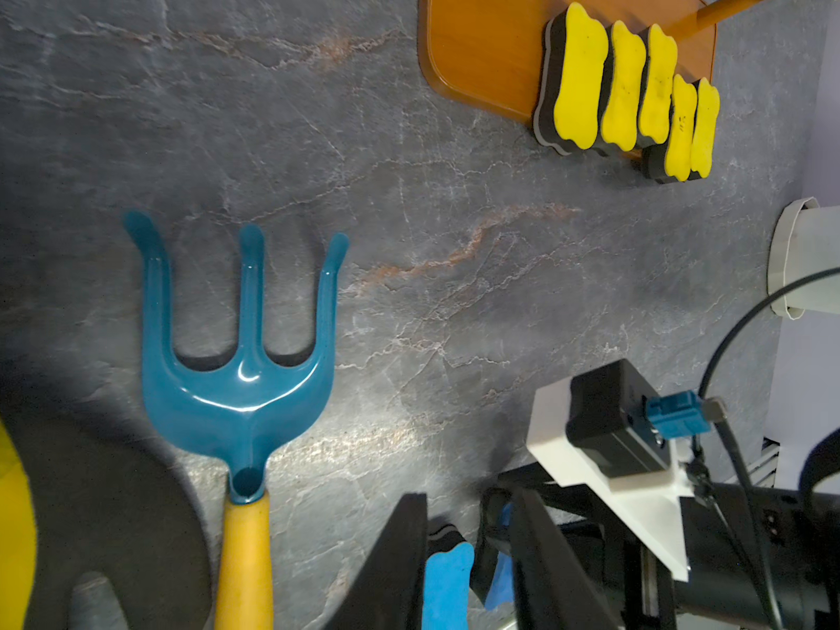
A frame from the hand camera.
### Which way is the blue garden fork from the gripper, left or right?
left

### How far ahead of the fingertips, along the gripper's axis, is the blue garden fork (cm)? Just the number.
5.3

